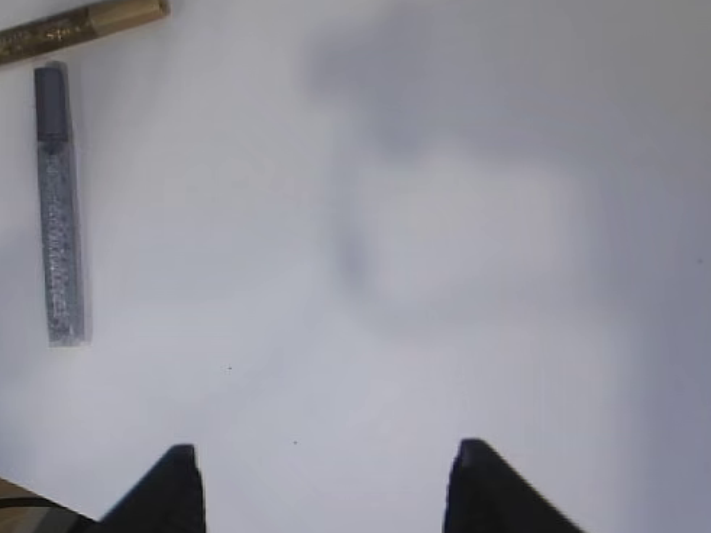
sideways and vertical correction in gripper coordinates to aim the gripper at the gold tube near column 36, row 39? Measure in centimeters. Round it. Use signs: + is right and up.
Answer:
-13, 5
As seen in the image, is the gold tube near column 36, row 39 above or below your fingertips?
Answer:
Above
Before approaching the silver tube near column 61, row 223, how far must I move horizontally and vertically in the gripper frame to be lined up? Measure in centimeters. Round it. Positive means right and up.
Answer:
-12, -3
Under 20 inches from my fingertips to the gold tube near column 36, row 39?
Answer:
Yes
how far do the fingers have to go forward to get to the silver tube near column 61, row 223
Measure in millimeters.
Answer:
231
